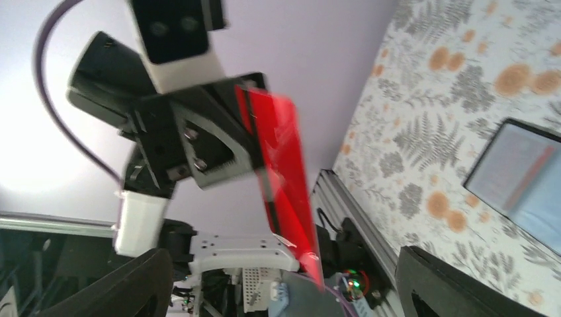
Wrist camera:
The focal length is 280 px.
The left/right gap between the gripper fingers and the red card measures 0.8 cm left.
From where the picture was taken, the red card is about 11.1 cm away.
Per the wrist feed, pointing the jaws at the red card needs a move up.
